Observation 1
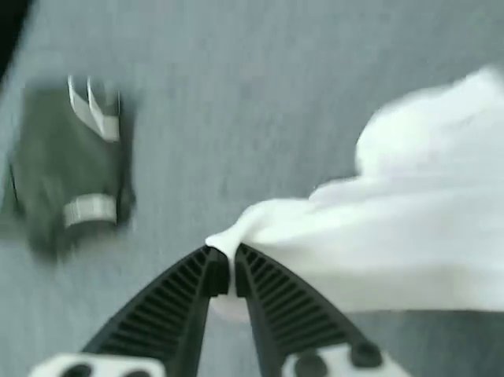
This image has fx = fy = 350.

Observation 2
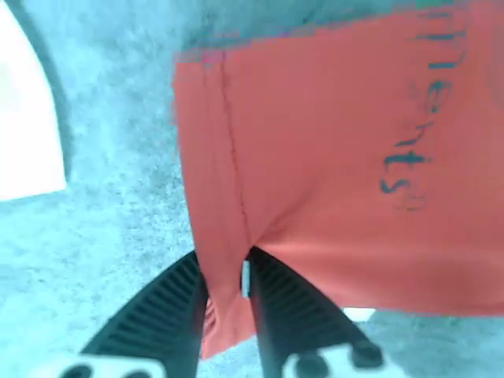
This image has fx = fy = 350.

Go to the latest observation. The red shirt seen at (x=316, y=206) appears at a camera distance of 142 mm.
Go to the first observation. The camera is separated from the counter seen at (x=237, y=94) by 385 mm.
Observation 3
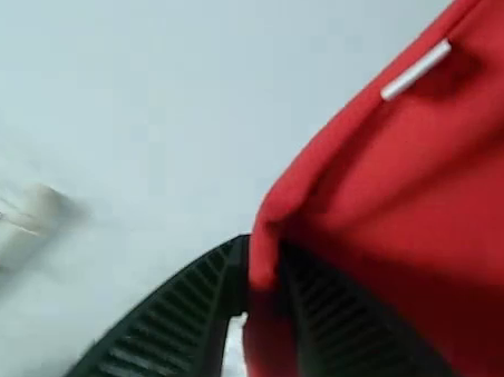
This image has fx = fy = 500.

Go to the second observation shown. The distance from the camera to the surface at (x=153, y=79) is 131 mm.
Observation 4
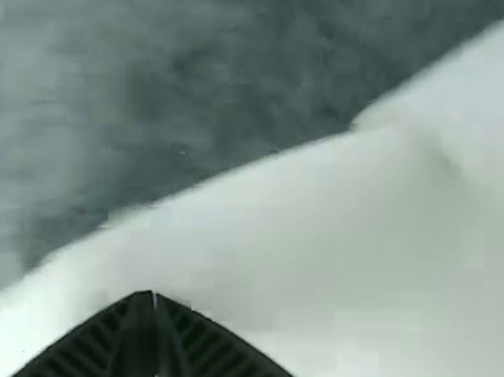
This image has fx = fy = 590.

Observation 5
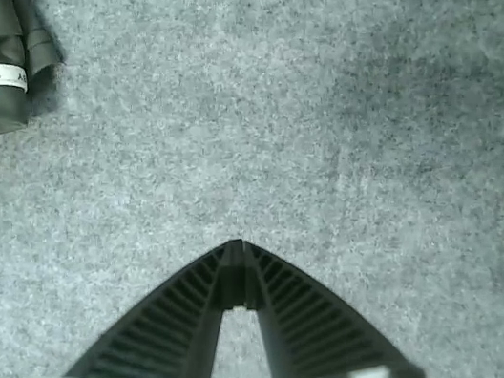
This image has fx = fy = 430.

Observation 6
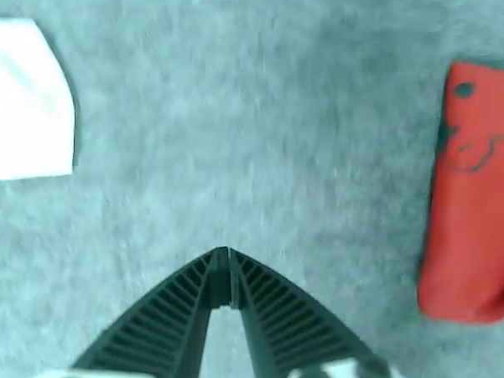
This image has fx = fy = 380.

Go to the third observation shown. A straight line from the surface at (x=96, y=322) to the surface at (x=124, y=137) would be 306 mm long.
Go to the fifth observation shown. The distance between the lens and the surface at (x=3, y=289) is 254 mm.
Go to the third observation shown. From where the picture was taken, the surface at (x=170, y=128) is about 539 mm away.
